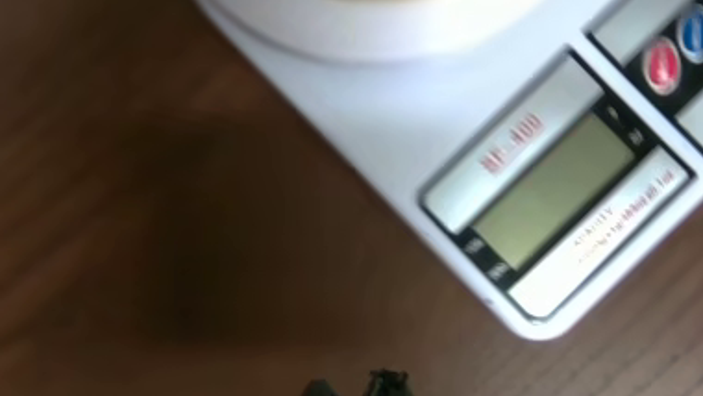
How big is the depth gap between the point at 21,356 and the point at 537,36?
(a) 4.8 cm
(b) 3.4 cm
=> b
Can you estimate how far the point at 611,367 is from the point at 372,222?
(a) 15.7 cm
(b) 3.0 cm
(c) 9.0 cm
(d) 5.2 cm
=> c
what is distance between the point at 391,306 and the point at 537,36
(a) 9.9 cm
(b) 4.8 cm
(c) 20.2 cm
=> a
